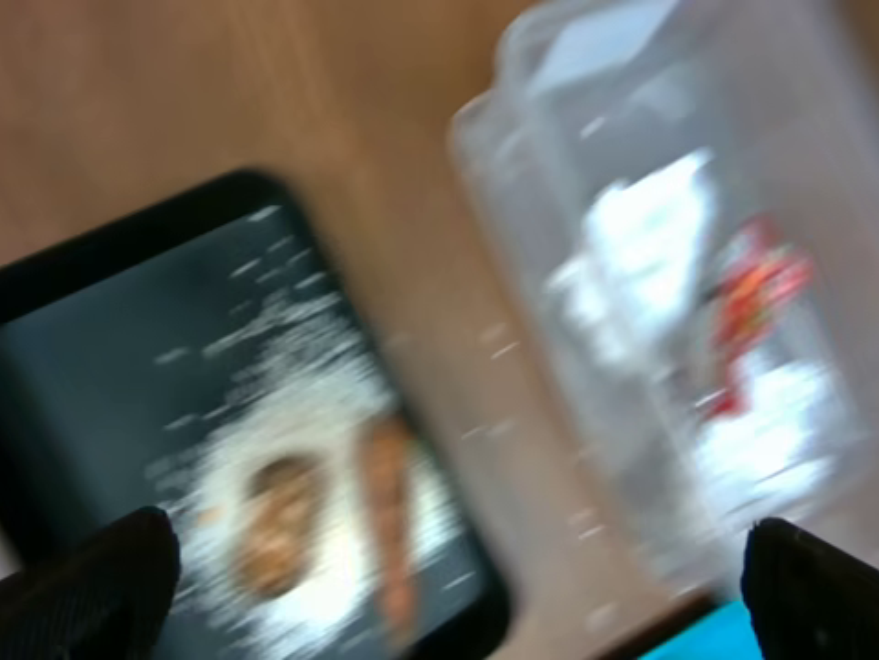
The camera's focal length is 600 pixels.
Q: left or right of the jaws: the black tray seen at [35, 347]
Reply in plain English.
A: The black tray seen at [35, 347] lies to the gripper's left.
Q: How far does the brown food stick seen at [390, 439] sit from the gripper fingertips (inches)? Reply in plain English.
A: The distance from the fingertips to the brown food stick seen at [390, 439] is 9.2 inches.
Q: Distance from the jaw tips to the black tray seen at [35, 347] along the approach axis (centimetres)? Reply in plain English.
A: Ignoring sideways offset, the black tray seen at [35, 347] is ahead of the fingertips along the tool axis by 18.6 centimetres.
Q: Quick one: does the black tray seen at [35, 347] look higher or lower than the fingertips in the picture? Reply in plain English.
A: The black tray seen at [35, 347] is higher in the picture.
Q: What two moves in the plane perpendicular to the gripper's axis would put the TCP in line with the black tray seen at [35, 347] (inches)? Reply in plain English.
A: The sideways and vertical offset from the gripper's axis to the black tray seen at [35, 347] is 8.3 inches left and 2.5 inches down.
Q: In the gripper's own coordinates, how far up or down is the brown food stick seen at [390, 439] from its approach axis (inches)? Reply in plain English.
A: In the gripper's frame, the vertical correction needed to align with the brown food stick seen at [390, 439] is 4.8 inches down.
